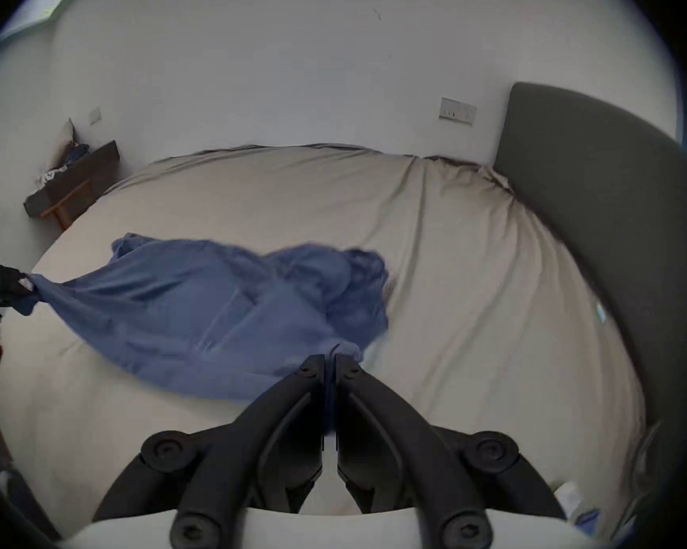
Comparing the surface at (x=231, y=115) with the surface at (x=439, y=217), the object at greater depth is the surface at (x=231, y=115).
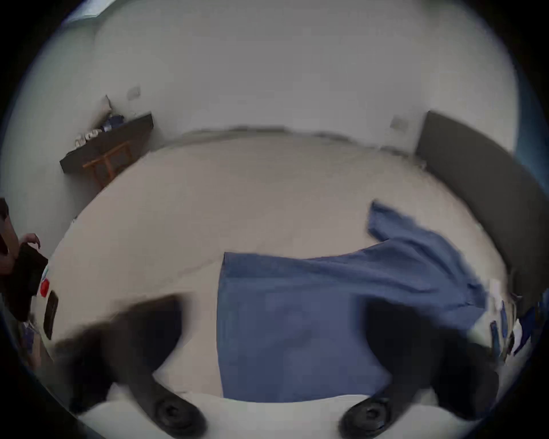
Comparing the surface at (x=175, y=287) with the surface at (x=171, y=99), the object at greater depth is the surface at (x=171, y=99).
